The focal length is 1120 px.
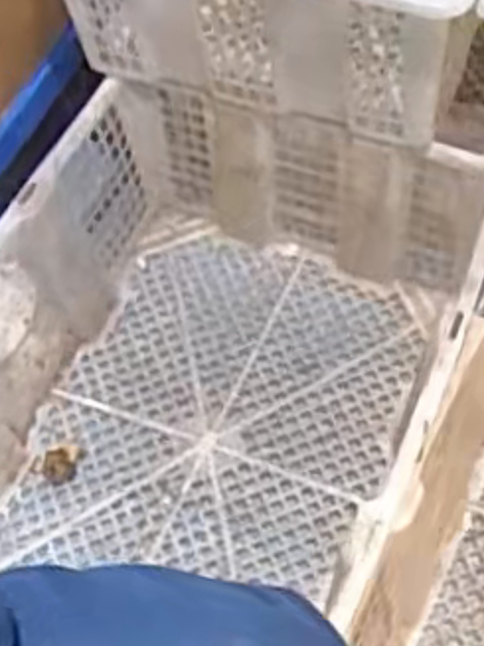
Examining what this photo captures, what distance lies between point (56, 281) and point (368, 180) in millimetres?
265

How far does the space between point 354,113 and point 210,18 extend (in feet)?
0.424

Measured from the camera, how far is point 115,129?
36.49 inches

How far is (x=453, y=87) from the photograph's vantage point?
0.840m

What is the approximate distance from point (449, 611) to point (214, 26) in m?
0.465

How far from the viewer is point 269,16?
0.787 meters

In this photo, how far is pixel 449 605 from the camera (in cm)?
83.5

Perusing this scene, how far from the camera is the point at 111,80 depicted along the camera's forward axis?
901 millimetres

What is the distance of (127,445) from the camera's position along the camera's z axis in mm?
913

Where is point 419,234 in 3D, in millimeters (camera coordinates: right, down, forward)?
(150, -75, 931)

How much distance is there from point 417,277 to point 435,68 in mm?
232

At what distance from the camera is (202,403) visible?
3.033ft

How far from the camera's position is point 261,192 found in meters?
0.946

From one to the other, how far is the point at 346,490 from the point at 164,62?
366 mm

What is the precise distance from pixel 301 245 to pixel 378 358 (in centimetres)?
12.7

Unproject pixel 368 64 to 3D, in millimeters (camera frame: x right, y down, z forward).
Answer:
(91, -187, 792)

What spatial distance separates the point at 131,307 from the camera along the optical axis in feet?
3.206

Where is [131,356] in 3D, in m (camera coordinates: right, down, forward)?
(-0.093, 0.027, 0.955)
